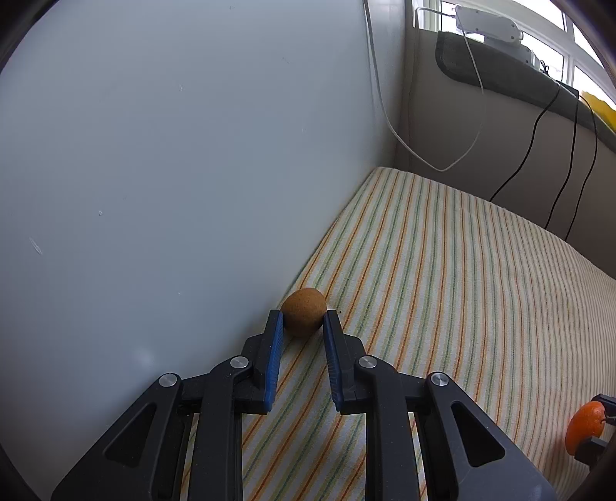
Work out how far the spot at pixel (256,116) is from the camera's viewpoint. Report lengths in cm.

about 7.1 cm

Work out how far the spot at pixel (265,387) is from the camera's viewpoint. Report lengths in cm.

about 6.9 cm

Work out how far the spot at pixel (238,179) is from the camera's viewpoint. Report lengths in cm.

about 7.6 cm

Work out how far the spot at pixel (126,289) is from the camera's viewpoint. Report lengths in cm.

about 4.9 cm

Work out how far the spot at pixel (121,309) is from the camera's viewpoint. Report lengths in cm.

about 4.9 cm

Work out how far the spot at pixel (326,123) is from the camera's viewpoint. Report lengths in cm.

about 11.6 cm

